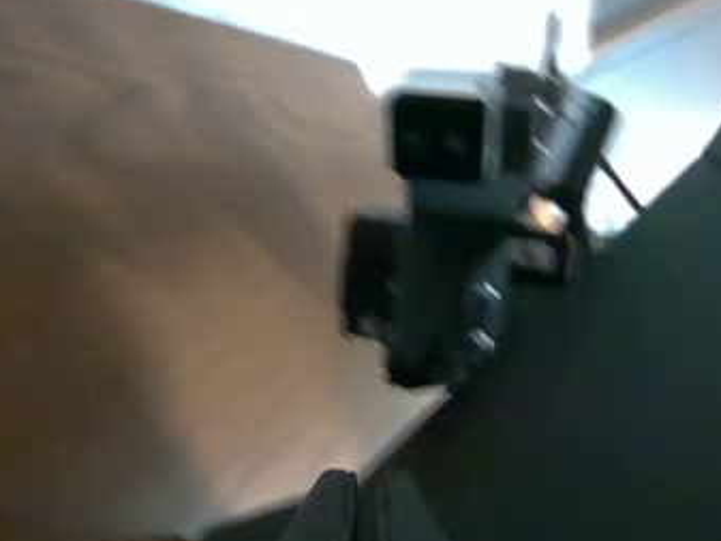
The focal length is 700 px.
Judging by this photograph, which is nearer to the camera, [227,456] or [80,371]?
[80,371]

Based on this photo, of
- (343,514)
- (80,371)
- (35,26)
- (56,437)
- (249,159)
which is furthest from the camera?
(249,159)

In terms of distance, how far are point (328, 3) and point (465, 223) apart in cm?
50.5

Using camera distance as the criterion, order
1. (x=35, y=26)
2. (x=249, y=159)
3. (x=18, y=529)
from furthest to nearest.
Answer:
(x=249, y=159) > (x=35, y=26) > (x=18, y=529)

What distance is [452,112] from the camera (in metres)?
0.271

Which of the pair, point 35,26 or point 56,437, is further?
point 35,26

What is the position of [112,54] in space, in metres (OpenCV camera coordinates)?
(-0.153, -0.134, 0.426)

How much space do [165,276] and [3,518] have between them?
0.545ft

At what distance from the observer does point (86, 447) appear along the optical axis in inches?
11.26

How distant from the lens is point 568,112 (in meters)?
0.354

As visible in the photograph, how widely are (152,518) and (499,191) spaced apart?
0.207 meters

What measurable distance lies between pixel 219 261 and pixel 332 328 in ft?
0.467

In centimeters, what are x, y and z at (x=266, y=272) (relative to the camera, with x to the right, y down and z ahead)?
(-6.6, 0.1, 49.3)

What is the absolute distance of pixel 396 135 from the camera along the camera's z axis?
284 millimetres

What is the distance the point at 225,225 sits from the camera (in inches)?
18.38

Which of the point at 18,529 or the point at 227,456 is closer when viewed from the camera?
the point at 18,529

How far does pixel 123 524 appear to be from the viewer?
288mm

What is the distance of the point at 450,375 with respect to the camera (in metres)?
0.270

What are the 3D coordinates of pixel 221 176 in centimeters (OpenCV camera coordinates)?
(-9.8, -6.6, 48.9)

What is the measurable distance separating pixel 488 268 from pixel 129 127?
244 millimetres

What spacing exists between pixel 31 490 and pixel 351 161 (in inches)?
23.01

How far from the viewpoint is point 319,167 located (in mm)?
686

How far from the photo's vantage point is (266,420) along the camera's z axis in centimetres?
41.7
